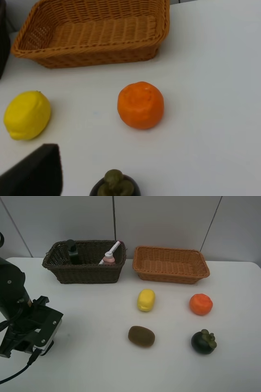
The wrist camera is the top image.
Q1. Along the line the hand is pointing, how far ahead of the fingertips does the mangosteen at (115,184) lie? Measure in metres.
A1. approx. 0.167 m

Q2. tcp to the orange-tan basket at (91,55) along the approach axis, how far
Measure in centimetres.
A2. approx. 40.3 cm

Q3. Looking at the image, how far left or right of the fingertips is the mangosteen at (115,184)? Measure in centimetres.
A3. 4.7 cm left

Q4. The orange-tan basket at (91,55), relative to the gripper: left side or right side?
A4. left

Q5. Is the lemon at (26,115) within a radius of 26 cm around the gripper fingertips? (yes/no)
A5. no

